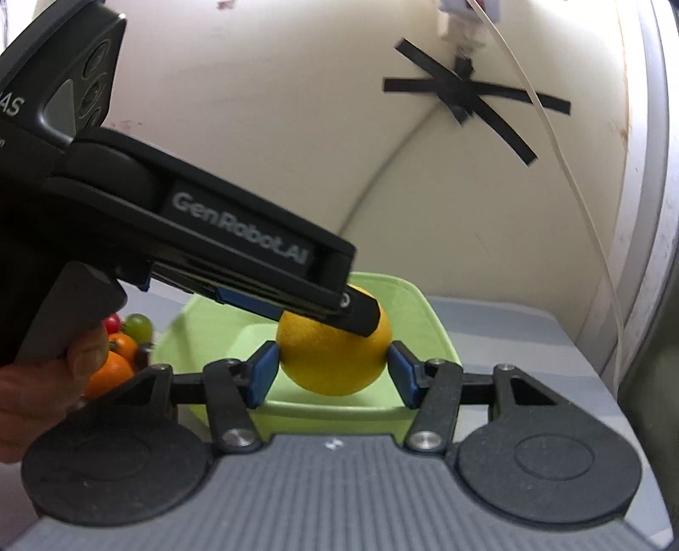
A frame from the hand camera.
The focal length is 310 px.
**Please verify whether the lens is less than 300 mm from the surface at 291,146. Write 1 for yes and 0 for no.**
0

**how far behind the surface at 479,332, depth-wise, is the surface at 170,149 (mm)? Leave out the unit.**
122

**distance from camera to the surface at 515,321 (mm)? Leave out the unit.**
320

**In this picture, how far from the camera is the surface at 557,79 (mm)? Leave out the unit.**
259

